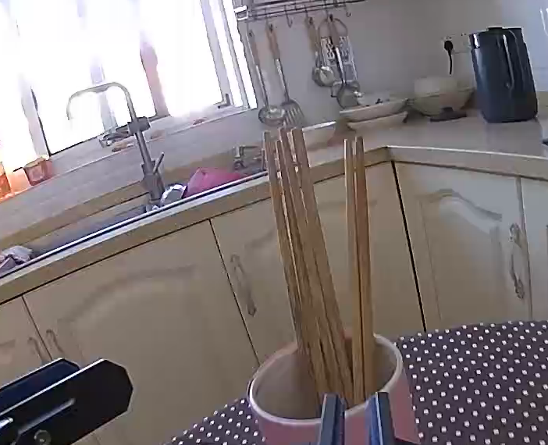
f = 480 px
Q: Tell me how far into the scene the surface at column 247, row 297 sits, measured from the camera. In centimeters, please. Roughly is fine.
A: 102
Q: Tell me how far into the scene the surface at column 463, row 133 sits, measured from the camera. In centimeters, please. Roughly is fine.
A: 100
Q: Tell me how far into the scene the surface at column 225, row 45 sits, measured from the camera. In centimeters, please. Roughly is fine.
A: 155
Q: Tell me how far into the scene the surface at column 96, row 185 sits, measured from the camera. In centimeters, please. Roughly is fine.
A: 142
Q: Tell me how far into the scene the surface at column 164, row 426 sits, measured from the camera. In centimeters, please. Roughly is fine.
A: 100
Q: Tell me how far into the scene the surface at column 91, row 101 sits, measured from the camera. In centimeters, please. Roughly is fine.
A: 148
